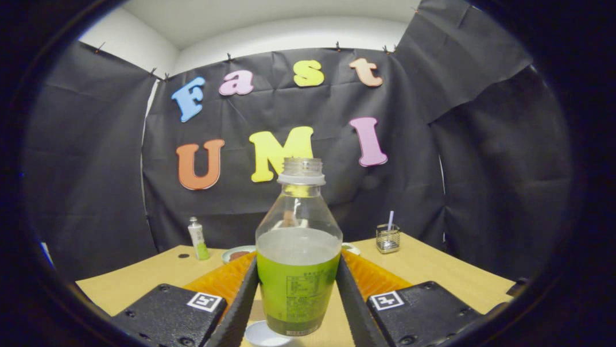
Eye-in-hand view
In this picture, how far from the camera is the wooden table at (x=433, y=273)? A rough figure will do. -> About 32 cm.
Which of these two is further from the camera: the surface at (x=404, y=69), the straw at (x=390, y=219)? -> The surface at (x=404, y=69).
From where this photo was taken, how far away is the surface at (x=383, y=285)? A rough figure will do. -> About 7 cm.
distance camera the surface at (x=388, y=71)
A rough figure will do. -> About 98 cm.
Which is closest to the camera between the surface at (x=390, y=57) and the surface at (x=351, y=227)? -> The surface at (x=351, y=227).
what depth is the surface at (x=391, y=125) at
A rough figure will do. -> About 94 cm.
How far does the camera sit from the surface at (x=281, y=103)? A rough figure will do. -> About 97 cm.
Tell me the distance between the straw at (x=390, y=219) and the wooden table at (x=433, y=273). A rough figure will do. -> About 33 cm.
